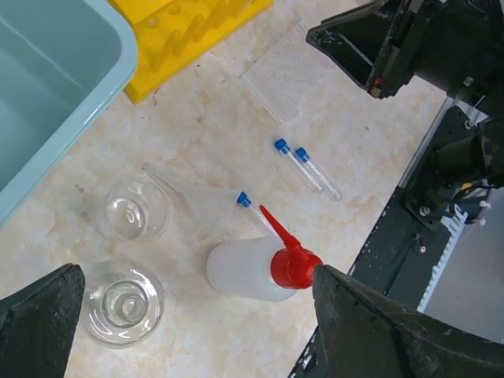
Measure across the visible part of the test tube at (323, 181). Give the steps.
Physical size ≈ 8.8 cm
Edge pixels: (296, 149), (339, 200)
Size in the image = sqrt((339 - 296)^2 + (200 - 149)^2) = 67 px
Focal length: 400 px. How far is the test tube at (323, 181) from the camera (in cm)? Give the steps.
Distance from the camera = focal length * physical size / size in the image = 400 * 8.8 / 67 = 52.5 cm
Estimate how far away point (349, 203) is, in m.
0.52
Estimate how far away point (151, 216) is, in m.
0.42
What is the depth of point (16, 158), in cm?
37.5
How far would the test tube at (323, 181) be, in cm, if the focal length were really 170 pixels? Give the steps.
Distance from the camera = focal length * physical size / size in the image = 170 * 8.8 / 67 = 22.3 cm
